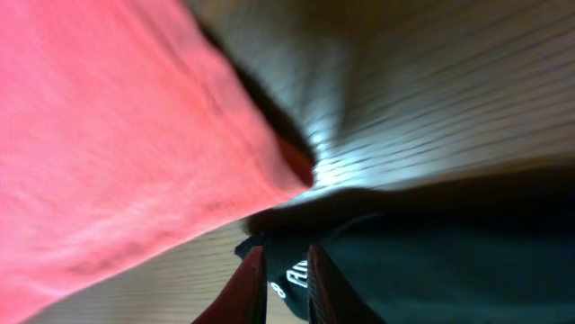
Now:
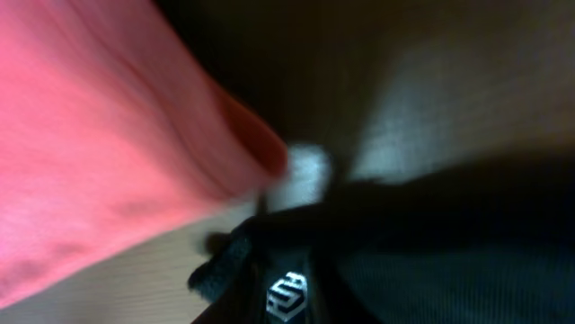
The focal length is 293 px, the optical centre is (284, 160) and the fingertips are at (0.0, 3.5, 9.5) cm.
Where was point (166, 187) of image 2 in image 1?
[241, 192]
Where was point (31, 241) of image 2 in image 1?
[141, 229]
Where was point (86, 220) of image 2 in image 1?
[181, 213]
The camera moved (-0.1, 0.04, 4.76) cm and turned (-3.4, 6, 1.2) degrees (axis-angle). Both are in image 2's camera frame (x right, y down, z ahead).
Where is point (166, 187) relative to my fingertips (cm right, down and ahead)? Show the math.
In image 1: (241, 192)
Lens distortion: small
With the camera's turn undone = (241, 192) rotated by (3.4, -6, -1.2) degrees = (210, 176)
Parallax in x = 210 - 166 = 44 px
Pixels from centre = 210 - 284 = -74 px
Depth = (focal length · move right - pixels from centre · move ahead) / parallax = (293 · (-0.1) - (-74) · 4.76) / 44 = (-29.3 - (-352.24)) / 44 = 322.94 / 44 = 7.3 cm
Right of the camera = (x - centre x) · depth / focal length = (166 - 284) · 7.3 / 293 = -2.9 cm
Down from the camera = (y - centre y) · depth / focal length = (187 - 160) · 7.3 / 293 = 0.7 cm
From the fingertips = (right, down, depth) - fingertips = (-2.9, 0.7, 7.3) - (0.0, 3.5, 9.5) = (-2.9, -2.8, -2.2) cm
Between the fingers? no
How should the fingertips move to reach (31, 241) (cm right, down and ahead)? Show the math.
In image 1: (141, 229)
Lens distortion: small
With the camera's turn undone = (141, 229) rotated by (3.4, -6, -1.2) degrees = (104, 218)
Parallax in x = 104 - 31 = 73 px
Pixels from centre = 104 - 284 = -180 px
Depth = (focal length · move right - pixels from centre · move ahead) / parallax = (293 · (-0.1) - (-180) · 4.76) / 73 = (-29.3 - (-856.8)) / 73 = 827.5 / 73 = 11.3 cm
Right of the camera ≈ -9.9 cm
Down from the camera ≈ 3.2 cm
From the fingertips = (right, down, depth) - fingertips = (-9.9, 3.2, 11.3) - (0.0, 3.5, 9.5) = (-9.9, -0.3, 1.8) cm
Between the fingers? no
